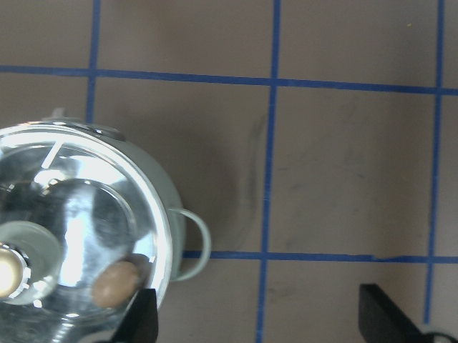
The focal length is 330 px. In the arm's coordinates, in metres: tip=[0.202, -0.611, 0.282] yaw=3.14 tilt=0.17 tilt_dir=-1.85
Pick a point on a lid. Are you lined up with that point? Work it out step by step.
Lid: at (84, 224)
Where the gripper would land: (231, 230)
Offset right in the picture ≈ -0.165 m
Offset up in the picture ≈ 0.016 m
Picture right, in the arm's axes = (cos(yaw), sin(yaw)) = (cos(3.14), sin(3.14)) = (-1.000, 0.002)
Picture up, in the arm's axes = (-sin(yaw), cos(yaw)) = (-0.002, -1.000)
Move = offset right × picture right + offset up × picture up = -0.165 × (-1.000, 0.002) + 0.016 × (-0.002, -1.000) = (0.165, -0.016) m
Goal = tip + move = (0.202, -0.611) + (0.165, -0.016) = (0.367, -0.627) m
Distance to move = √(0.165² + (-0.016)²) = 0.166 m
Lined up (within 0.02 m)? 0.166 ≥ 0.02, so no
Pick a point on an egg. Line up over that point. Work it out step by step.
Egg: at (117, 284)
Where the gripper would land: (231, 230)
Offset right in the picture ≈ -0.121 m
Offset up in the picture ≈ -0.042 m
Picture right, in the arm's axes = (cos(yaw), sin(yaw)) = (cos(3.14), sin(3.14)) = (-1.000, 0.002)
Picture up, in the arm's axes = (-sin(yaw), cos(yaw)) = (-0.002, -1.000)
Move = offset right × picture right + offset up × picture up = -0.121 × (-1.000, 0.002) + (-0.042) × (-0.002, -1.000) = (0.121, 0.042) m
Goal = tip + move = (0.202, -0.611) + (0.121, 0.042) = (0.323, -0.569) m
Distance to move = √(0.121² + 0.042²) = 0.128 m
Lined up before the move (within 0.02 m)? 0.128 ≥ 0.02, so no
